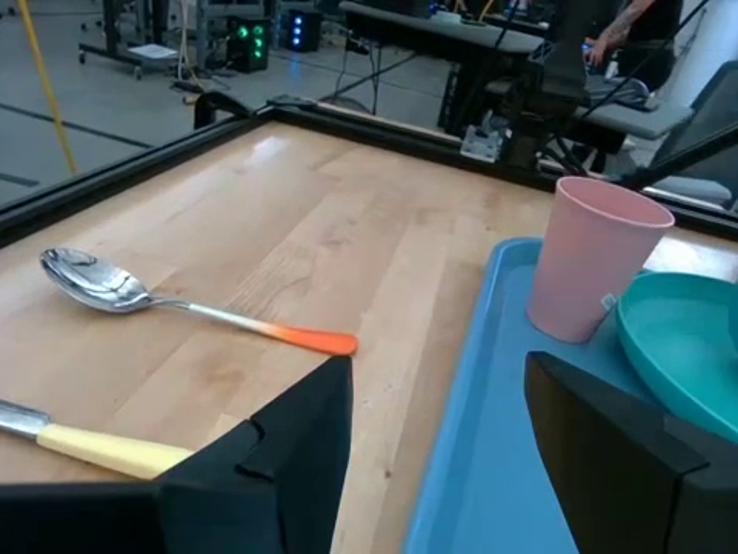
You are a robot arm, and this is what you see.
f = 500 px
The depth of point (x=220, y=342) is 0.320 m.
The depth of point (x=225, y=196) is 0.503 m.
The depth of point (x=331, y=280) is 0.404 m.
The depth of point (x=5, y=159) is 2.499 m.
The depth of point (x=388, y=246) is 0.473 m.
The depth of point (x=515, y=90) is 0.674 m.
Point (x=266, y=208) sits 0.499 m from the camera.
